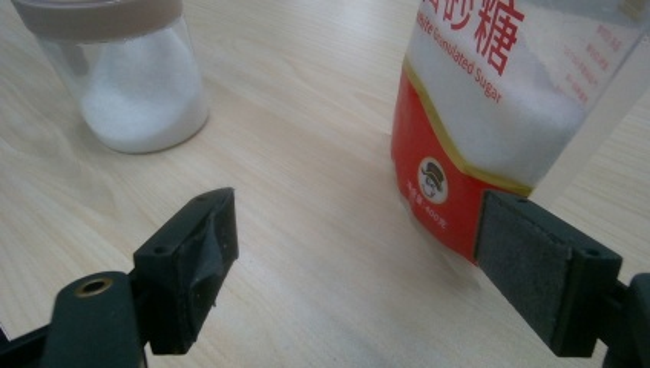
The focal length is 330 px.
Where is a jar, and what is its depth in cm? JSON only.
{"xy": [115, 45], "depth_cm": 17.1}
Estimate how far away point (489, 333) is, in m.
0.15
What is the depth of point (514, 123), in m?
0.11
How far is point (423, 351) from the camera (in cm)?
14.0
